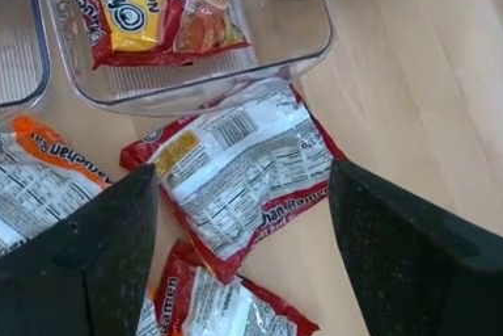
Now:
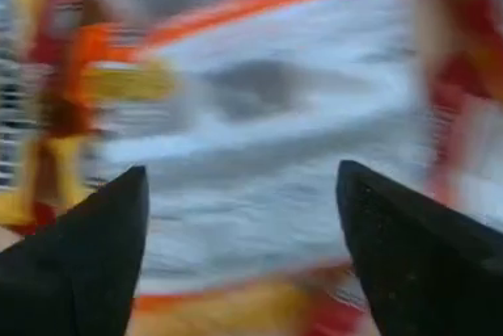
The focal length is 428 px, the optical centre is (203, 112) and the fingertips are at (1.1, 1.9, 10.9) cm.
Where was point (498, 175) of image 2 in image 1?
[209, 319]
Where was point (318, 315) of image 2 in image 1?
out of view
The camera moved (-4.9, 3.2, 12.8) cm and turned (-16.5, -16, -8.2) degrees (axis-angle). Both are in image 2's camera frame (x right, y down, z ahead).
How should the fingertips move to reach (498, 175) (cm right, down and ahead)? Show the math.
Match in image 1: (209, 319)
Lens distortion: small
Corrected for the turn = (209, 319) rotated by (16.5, 16, 8.2) degrees = (306, 193)
Shift in x = 306 - 498 = -192 px
Pixels from centre = 306 - 203 = 103 px
Depth = (focal length × move right - pixels from centre × move ahead) / shift = (428 × (-4.9) - 103 × 12.8) / (-192) = (-2097.2 - 1318.4) / (-192) = -3415.6 / (-192) = 17.8 cm
Right of the camera ≈ 12.4 cm
Down from the camera ≈ 2.7 cm
Offset = (right, down, depth) - fingertips = (12.4, 2.7, 17.8) - (1.1, 1.9, 10.9) = (11.3, 0.8, 6.9) cm
Would the fingertips close on that exact spot? no
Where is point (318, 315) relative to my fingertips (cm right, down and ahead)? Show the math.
Match in image 1: out of view, so can't triangulate
Depth by eye ≈ 17.1 cm
Right of the camera = (x - centre x) × depth / focal length = (318 - 203) × 17.1 / 428 = 4.6 cm
Down from the camera = (y - centre y) × depth / focal length = (315 - 112) × 17.1 / 428 = 8.1 cm
Offset = (right, down, depth) - fingertips = (4.6, 8.1, 17.1) - (1.1, 1.9, 10.9) = (3.5, 6.2, 6.2) cm
Would the fingertips close on that exact spot? no
